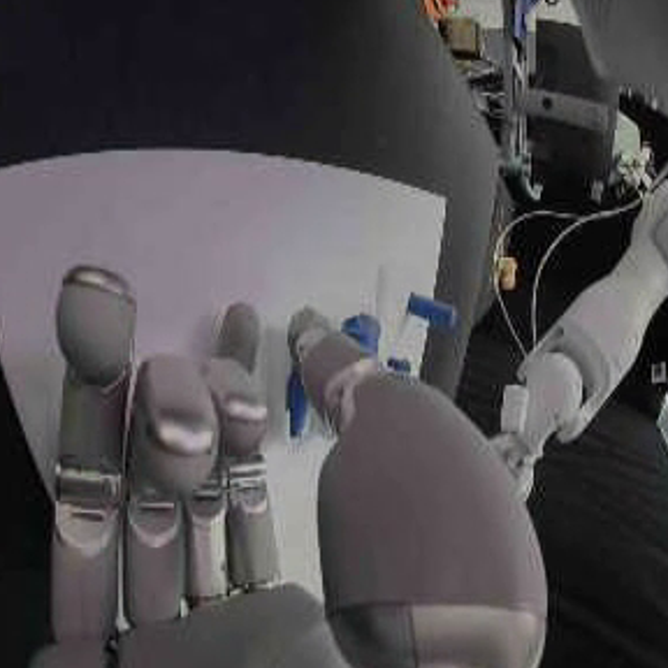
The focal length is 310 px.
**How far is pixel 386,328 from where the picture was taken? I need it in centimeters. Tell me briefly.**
The range from the camera to pixel 386,328 is 27 centimeters.

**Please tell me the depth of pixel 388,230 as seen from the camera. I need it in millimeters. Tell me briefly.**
From the viewpoint of this photo, pixel 388,230 is 245 millimeters away.

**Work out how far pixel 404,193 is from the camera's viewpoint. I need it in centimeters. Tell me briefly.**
The z-distance from the camera to pixel 404,193 is 26 centimeters.

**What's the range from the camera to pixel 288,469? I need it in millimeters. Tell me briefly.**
Measured from the camera, pixel 288,469 is 199 millimeters away.

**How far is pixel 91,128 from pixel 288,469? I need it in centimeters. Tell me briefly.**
Pixel 91,128 and pixel 288,469 are 18 centimeters apart.

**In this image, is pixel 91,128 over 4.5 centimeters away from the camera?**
Yes

